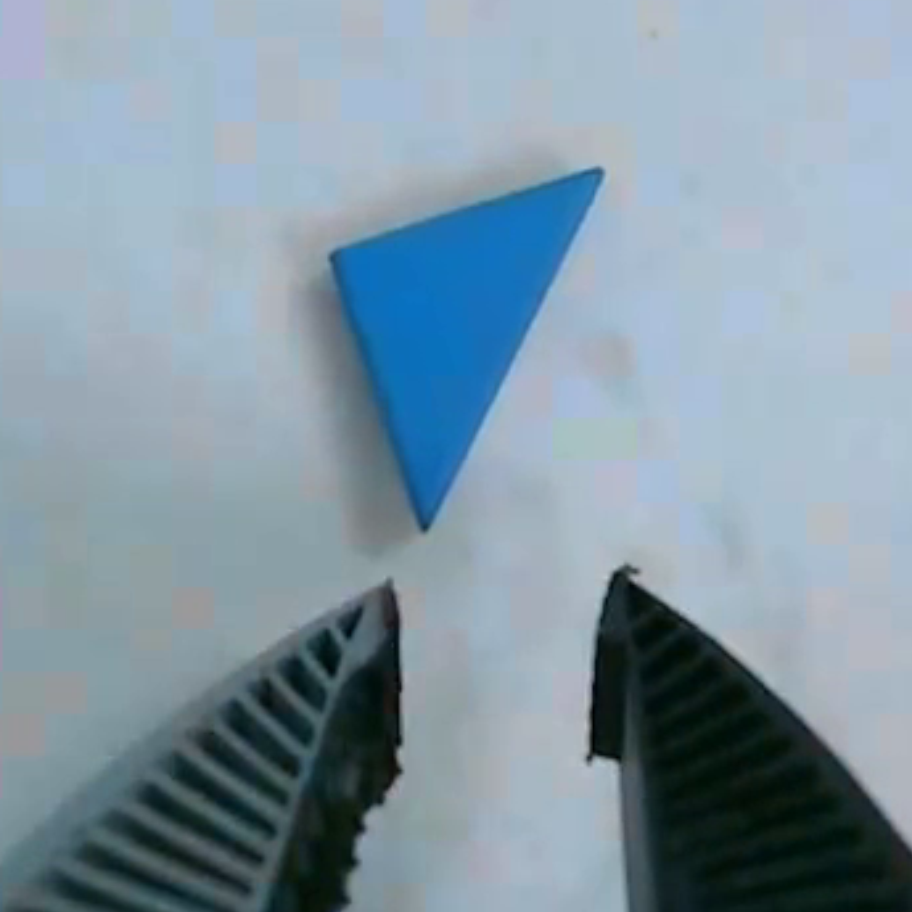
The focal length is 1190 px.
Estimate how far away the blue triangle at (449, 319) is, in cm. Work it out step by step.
Actual size ≈ 2.3 cm
Edges: (331, 261), (516, 352)
Size in pixels = √((516 − 331)² + (352 − 261)²) = 206 px
Depth = focal length × actual size / size in pixels = 1190 × 2.3 / 206 = 13.3 cm
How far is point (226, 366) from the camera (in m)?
0.138
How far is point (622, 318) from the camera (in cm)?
14.3
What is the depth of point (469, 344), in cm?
13.3
